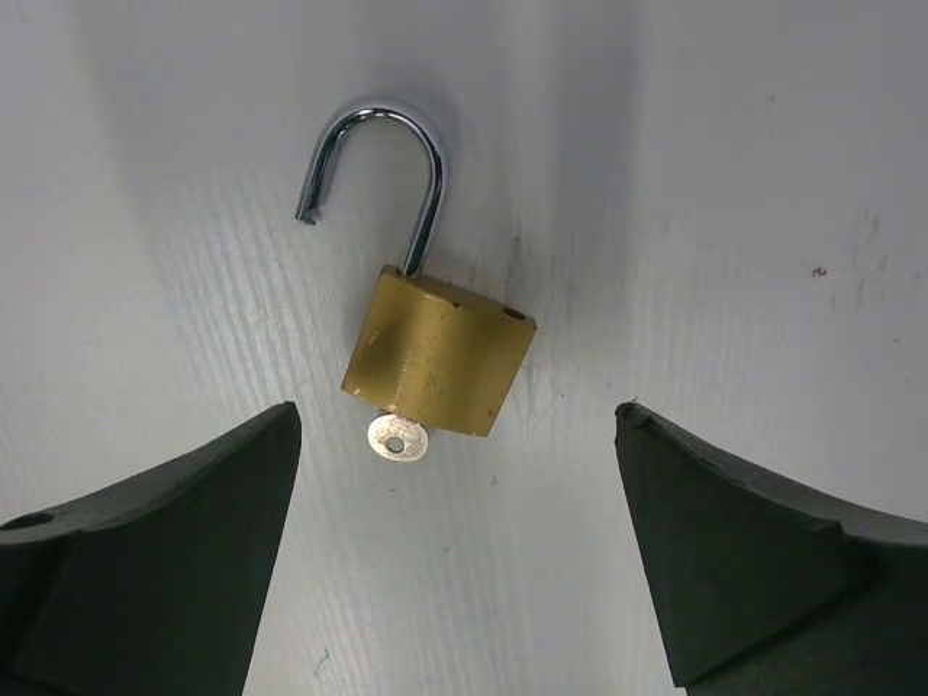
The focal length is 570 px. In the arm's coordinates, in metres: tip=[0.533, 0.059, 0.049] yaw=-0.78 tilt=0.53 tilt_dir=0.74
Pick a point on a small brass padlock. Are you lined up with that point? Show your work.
Small brass padlock: at (440, 348)
Going straight down, the gripper lands at: (455, 384)
Offset right in the picture ≈ -0.004 m
Offset up in the picture ≈ 0.011 m
Picture right, in the arm's axes = (cos(yaw), sin(yaw)) = (cos(-0.78), sin(-0.78)) = (0.711, -0.703)
Picture up, in the arm's axes = (-sin(yaw), cos(yaw)) = (0.703, 0.711)
Move = offset right · picture right + offset up · picture up = -0.004 · (0.711, -0.703) + 0.011 · (0.703, 0.711) = (0.005, 0.011) m
Goal = tip + move = (0.533, 0.059) + (0.005, 0.011) = (0.538, 0.070) m
Length of the move = √(0.005² + 0.011²) = 0.012 m
Lined up (within 0.02 m)? 0.012 < 0.02, so yes
